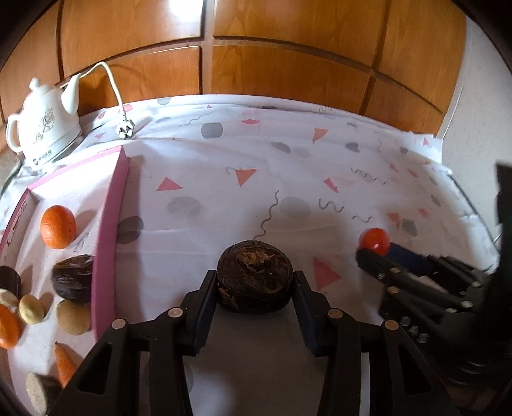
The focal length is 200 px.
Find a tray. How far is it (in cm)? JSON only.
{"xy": [109, 224], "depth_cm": 12.1}
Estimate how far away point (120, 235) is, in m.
0.135
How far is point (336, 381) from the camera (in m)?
0.041
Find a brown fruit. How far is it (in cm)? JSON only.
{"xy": [254, 276], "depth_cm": 10.1}
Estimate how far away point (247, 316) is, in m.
0.114
